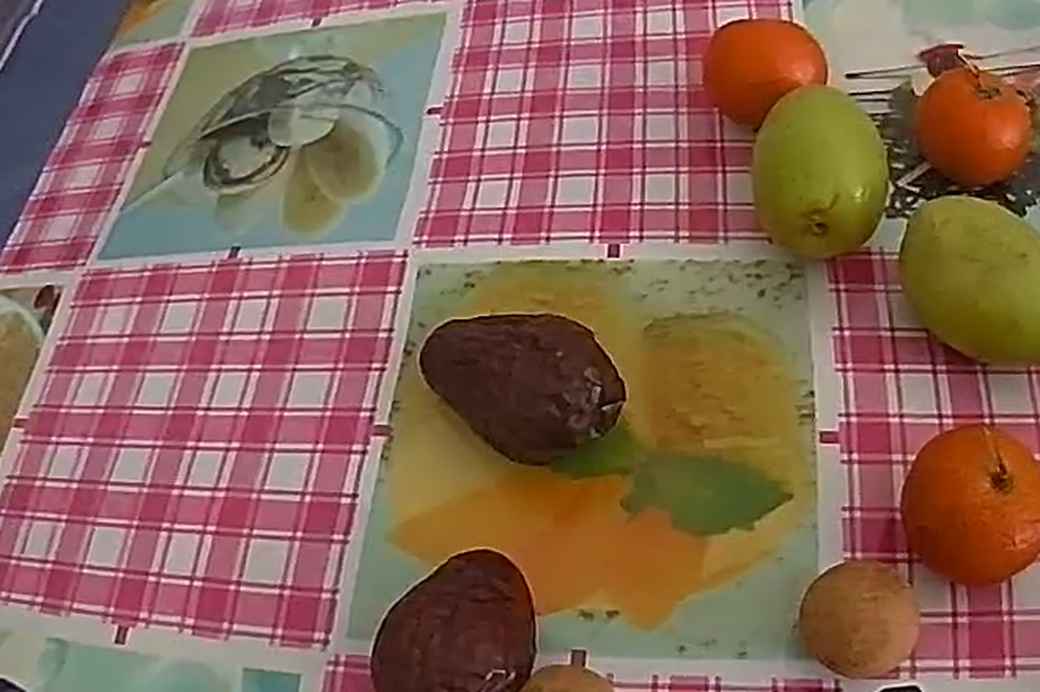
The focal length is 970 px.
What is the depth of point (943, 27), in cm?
28.6
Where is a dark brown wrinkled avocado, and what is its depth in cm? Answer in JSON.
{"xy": [537, 384], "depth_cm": 22.2}
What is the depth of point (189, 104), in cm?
36.4
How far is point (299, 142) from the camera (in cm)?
33.4
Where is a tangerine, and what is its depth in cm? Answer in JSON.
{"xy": [973, 499], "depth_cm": 18.4}
